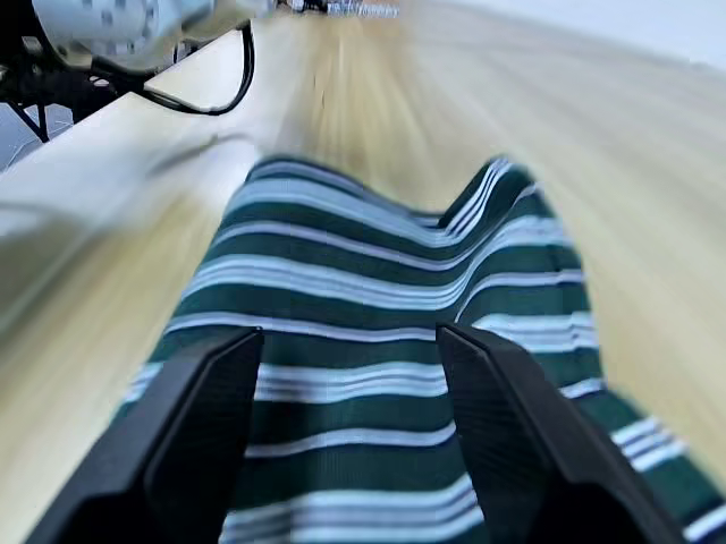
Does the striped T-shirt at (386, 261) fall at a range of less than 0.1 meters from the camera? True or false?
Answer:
false
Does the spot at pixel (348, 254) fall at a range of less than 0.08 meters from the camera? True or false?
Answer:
false
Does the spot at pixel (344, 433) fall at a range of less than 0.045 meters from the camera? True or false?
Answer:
false
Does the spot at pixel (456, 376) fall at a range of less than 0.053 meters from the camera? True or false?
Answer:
false
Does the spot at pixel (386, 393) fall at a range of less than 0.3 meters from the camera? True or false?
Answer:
true
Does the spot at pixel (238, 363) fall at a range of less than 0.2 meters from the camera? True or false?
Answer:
true
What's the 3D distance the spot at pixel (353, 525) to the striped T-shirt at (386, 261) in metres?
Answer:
0.11 meters
